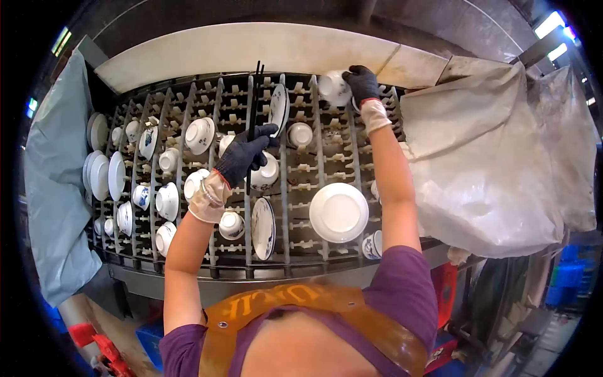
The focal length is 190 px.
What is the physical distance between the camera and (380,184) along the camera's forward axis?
1.252 feet

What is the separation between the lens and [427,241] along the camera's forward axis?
534 mm

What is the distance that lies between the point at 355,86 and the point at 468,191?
454 millimetres

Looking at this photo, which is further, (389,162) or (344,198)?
(344,198)

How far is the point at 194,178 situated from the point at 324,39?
18.75 inches

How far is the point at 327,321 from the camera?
0.610 ft

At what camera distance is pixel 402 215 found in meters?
0.325

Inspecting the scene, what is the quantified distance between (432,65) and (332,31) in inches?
14.22

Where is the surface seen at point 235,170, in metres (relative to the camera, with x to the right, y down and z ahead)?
(-0.143, -0.029, 0.323)

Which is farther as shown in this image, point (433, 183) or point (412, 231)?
point (433, 183)

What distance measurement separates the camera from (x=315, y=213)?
0.485 meters

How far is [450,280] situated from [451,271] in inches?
1.72

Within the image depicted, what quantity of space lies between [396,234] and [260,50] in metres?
0.546

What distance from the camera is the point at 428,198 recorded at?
478 millimetres

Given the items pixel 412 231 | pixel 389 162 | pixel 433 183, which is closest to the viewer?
pixel 412 231

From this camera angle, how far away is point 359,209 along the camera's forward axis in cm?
49.1

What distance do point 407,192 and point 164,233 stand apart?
59.4 cm

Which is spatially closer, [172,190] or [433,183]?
[172,190]

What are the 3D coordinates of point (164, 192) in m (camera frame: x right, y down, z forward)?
(-0.412, 0.015, 0.407)

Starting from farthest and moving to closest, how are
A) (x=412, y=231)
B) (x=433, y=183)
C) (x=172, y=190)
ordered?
(x=433, y=183) → (x=172, y=190) → (x=412, y=231)

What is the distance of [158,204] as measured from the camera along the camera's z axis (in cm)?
40.7

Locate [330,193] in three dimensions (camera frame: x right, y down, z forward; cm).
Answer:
(3.8, 1.8, 50.0)

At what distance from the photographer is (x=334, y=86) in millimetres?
424
